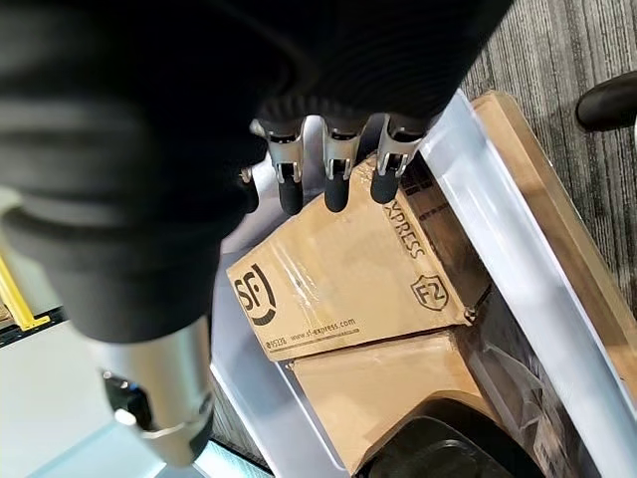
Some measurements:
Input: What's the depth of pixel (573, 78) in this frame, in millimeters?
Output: approx. 454 millimeters
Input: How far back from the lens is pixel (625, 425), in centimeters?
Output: approx. 15.9 centimeters
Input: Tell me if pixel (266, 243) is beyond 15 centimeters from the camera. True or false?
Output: true
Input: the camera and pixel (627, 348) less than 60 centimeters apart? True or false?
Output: true
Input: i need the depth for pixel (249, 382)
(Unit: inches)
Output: approx. 18.3 inches
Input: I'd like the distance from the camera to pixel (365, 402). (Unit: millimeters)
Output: approx. 379 millimeters
